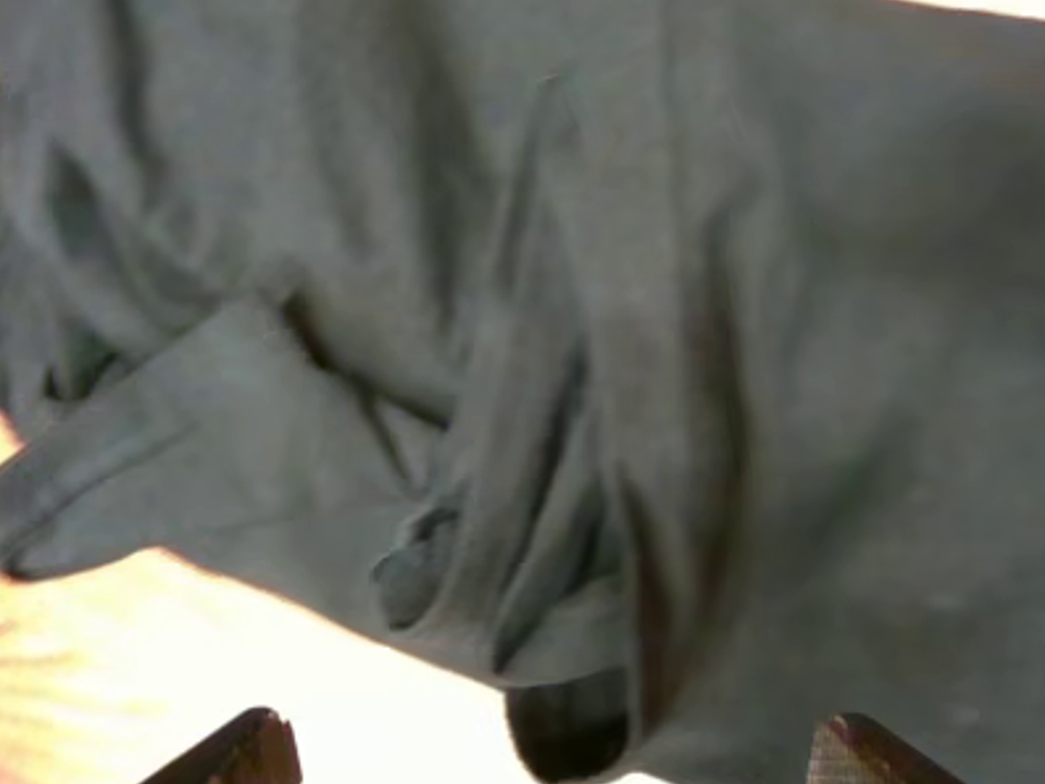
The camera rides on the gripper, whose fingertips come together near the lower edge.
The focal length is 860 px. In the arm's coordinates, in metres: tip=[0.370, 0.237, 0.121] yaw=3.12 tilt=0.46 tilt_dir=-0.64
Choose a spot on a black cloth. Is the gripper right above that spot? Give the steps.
Black cloth: at (748, 340)
Going straight down, the gripper lands at: (707, 555)
Offset right in the picture ≈ 0.005 m
Offset up in the picture ≈ 0.042 m
Picture right, in the arm's axes = (cos(yaw), sin(yaw)) = (cos(3.12), sin(3.12)) = (-1.000, 0.022)
Picture up, in the arm's axes = (-sin(yaw), cos(yaw)) = (-0.022, -1.000)
Move = offset right × picture right + offset up × picture up = 0.005 × (-1.000, 0.022) + 0.042 × (-0.022, -1.000) = (-0.006, -0.042) m
Goal = tip + move = (0.370, 0.237) + (-0.006, -0.042) = (0.364, 0.195) m
Length of the move = √((-0.006)² + (-0.042)²) = 0.042 m
Lined up (within 0.02 m)? 0.042 ≥ 0.02, so no
